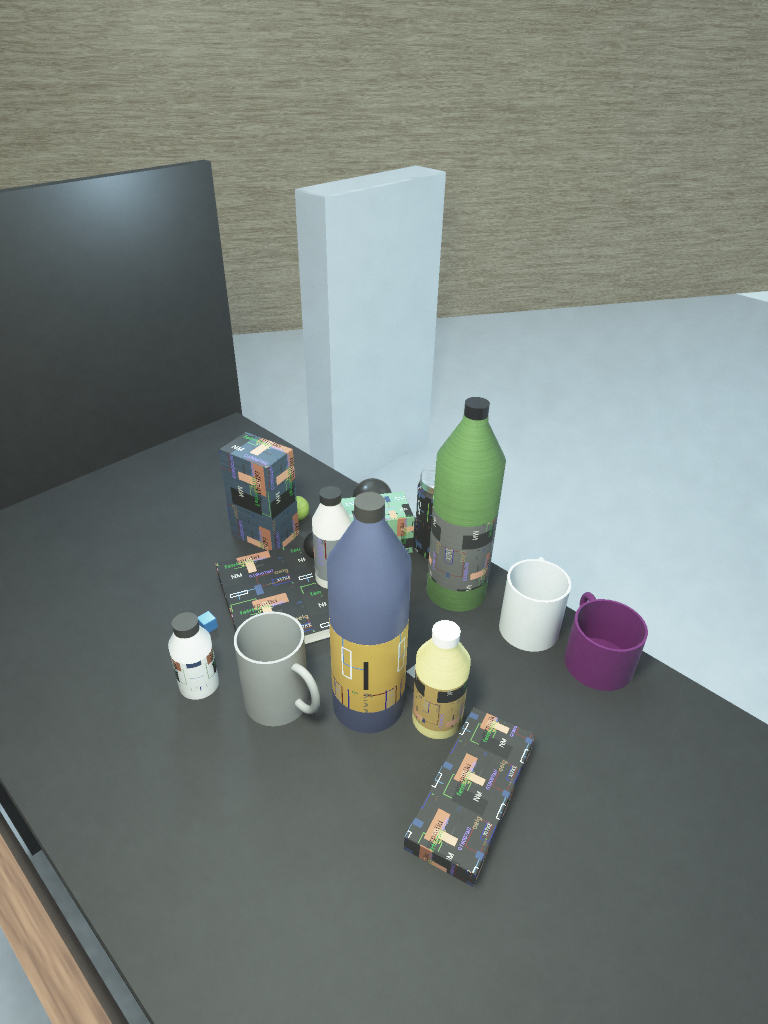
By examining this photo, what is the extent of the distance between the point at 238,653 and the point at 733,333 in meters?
4.216

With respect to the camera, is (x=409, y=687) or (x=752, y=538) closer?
(x=409, y=687)

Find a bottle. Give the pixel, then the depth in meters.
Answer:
(465,511), 0.860 meters

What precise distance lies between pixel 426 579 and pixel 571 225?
369.7 cm

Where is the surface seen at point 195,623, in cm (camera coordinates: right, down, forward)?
(-22.0, 13.0, 78.9)

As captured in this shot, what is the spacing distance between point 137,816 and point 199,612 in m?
0.300

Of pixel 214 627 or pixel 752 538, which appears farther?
pixel 752 538

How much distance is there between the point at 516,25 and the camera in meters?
3.369

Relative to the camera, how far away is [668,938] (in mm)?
635

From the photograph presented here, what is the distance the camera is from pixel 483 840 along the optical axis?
679 millimetres

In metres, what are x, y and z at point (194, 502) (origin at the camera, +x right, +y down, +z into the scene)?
(-0.326, -0.016, 1.165)

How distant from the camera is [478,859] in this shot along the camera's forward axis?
2.179 ft

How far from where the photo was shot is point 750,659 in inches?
80.93

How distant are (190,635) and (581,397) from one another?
2.963 meters

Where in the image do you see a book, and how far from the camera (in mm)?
(275,590), 967 mm

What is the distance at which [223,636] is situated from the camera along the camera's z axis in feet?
3.029

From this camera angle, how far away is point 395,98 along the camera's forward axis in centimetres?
342.7

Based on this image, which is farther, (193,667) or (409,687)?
(409,687)

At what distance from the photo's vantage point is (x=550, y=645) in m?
0.914
